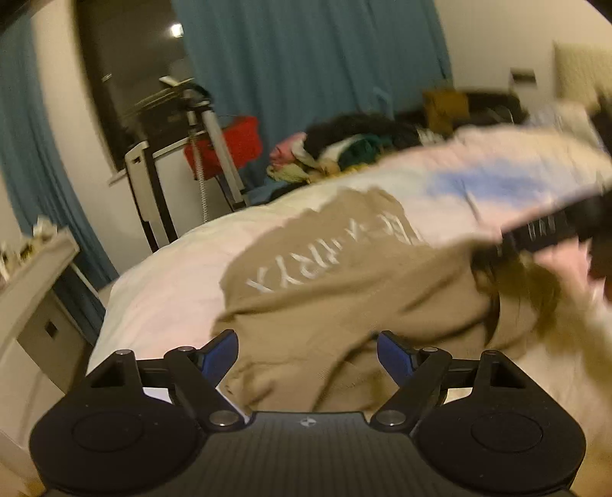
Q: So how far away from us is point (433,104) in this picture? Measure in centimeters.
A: 145.6 cm or so.
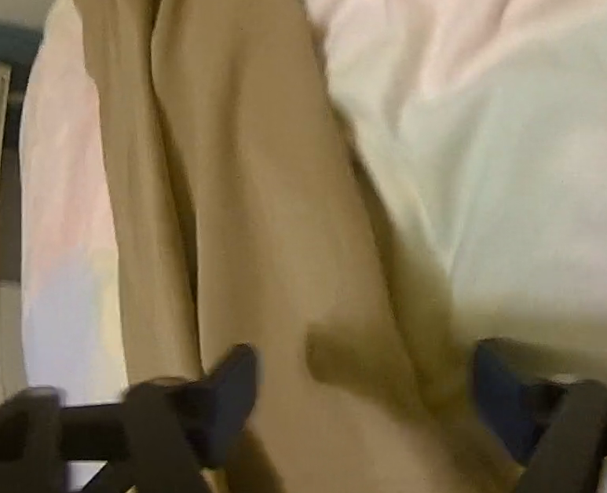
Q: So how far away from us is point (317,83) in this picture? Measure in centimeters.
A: 20.1 cm or so.
